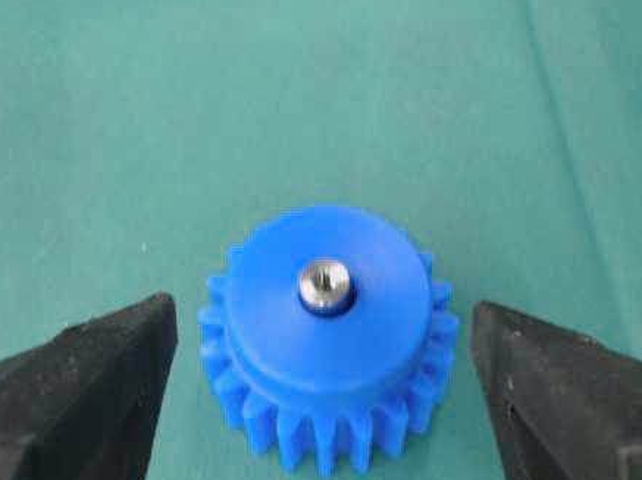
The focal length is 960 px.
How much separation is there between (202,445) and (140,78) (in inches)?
4.93

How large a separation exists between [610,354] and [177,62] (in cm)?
22.1

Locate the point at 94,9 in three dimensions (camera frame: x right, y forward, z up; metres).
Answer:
(-0.076, 0.326, 0.077)

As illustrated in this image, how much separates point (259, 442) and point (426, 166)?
0.103 meters

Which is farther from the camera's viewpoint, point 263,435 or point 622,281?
point 622,281

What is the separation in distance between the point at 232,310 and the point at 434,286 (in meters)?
0.052

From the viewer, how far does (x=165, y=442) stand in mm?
251

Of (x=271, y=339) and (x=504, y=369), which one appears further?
(x=271, y=339)

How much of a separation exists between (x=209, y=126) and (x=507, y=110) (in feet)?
0.308

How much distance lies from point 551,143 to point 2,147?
170mm

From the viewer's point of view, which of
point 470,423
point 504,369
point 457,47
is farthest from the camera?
point 457,47

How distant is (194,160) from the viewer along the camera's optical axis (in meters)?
0.295

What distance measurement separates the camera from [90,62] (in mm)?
315

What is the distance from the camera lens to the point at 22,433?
3.82 inches

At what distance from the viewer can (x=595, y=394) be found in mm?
110

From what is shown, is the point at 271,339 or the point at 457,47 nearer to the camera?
the point at 271,339

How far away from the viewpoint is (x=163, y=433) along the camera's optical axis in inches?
9.92

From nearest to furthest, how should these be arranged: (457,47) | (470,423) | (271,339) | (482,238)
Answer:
(271,339) < (470,423) < (482,238) < (457,47)

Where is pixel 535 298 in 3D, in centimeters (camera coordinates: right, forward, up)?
(6.1, 27.0, -1.7)

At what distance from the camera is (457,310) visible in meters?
0.269

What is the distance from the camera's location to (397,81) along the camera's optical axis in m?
0.309

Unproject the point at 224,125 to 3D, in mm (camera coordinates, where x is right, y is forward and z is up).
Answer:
(-30, 301, 36)

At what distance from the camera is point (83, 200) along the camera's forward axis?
0.946 ft
